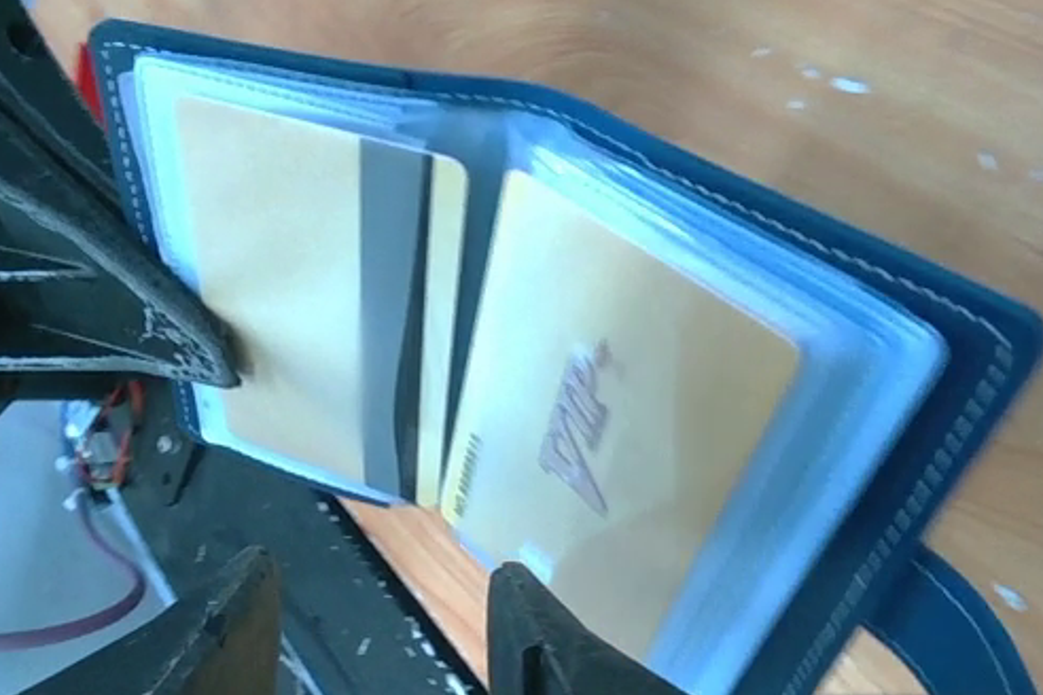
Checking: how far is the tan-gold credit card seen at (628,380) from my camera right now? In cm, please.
15.3 cm
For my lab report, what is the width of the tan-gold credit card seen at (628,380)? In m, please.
0.053 m
